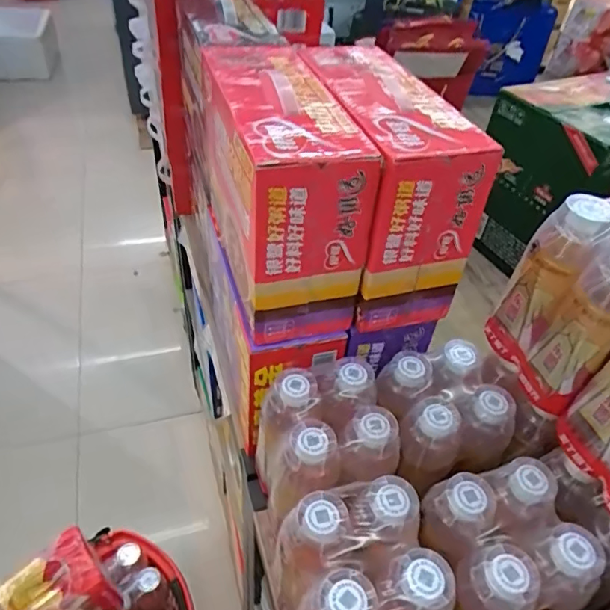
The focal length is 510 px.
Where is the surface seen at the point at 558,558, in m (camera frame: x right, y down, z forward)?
(0.211, 0.210, 0.424)

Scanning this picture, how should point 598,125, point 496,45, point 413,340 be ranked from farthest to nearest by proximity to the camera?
point 496,45
point 598,125
point 413,340

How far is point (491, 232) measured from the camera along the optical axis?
41.86 inches

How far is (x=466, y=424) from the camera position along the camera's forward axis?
0.544 m

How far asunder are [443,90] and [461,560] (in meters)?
1.157

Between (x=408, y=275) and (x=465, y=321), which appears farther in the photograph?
(x=465, y=321)

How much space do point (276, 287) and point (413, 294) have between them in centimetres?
15.3

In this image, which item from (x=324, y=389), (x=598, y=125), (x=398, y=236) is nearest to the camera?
(x=398, y=236)

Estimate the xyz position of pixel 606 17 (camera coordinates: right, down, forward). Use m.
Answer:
(1.100, -1.048, 1.863)

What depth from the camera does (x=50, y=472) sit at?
1.803 metres

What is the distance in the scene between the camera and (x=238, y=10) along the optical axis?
723 millimetres

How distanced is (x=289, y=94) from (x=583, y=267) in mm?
329

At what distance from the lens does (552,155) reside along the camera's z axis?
0.851 m

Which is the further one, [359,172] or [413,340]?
[413,340]

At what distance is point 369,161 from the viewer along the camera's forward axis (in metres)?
0.418

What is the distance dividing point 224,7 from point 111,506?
5.467ft

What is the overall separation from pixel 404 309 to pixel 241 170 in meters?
0.227

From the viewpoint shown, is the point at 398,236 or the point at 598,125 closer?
the point at 398,236

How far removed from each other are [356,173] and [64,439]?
1.761 metres

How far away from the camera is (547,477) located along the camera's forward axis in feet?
1.558

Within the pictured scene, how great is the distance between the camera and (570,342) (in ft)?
1.527

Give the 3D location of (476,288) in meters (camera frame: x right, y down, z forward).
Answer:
(0.344, -0.032, 1.025)

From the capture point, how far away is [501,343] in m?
0.570
